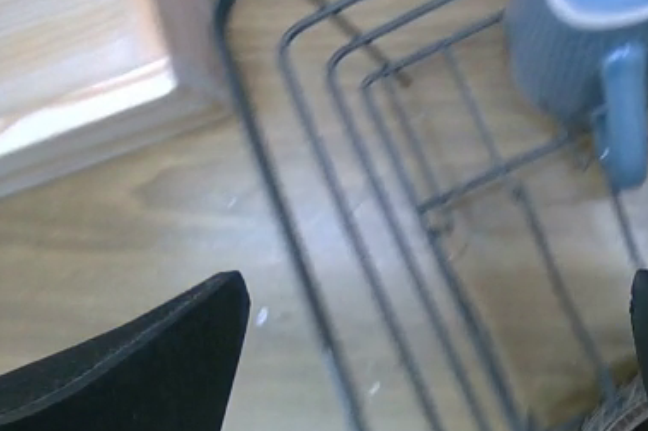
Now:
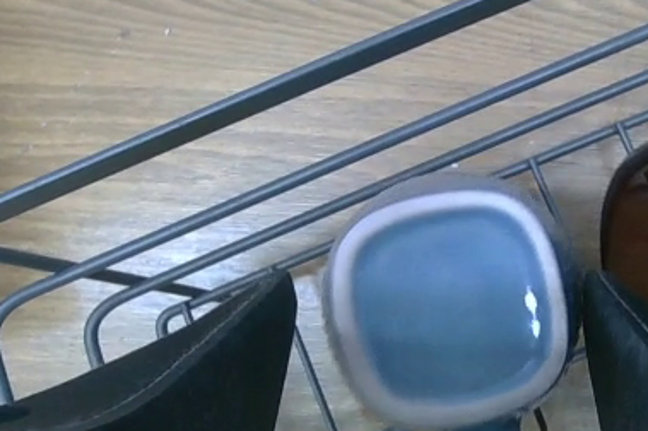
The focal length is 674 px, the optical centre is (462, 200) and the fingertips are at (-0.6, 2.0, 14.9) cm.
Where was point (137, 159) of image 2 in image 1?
out of view
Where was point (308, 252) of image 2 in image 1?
[463, 30]
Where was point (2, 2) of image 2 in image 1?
out of view
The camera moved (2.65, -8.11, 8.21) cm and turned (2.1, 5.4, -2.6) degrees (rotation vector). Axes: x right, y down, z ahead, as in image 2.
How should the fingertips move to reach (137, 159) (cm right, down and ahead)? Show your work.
Match in image 1: out of view, so can't triangulate
Depth ≈ 13.0 cm
Right of the camera = (x - centre x) * depth / focal length = (137 - 462) * 13.0 / 674 = -6.3 cm
Down from the camera = (y - centre y) * depth / focal length = (159 - 200) * 13.0 / 674 = -0.8 cm
Offset = (right, down, depth) - fingertips = (-6.3, -0.8, 13.0) - (-0.6, 2.0, 14.9) = (-5.7, -2.8, -1.9) cm
If I closed now, would that point be between the fingertips? no
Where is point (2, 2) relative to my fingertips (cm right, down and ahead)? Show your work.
Match in image 1: out of view, so can't triangulate
Depth ≈ 25.0 cm
Right of the camera ≈ -17.3 cm
Down from the camera ≈ -7.5 cm
Offset = (right, down, depth) - fingertips = (-17.3, -7.5, 25.0) - (-0.6, 2.0, 14.9) = (-16.7, -9.5, 10.1) cm
If I closed now, would that point be between the fingertips? no
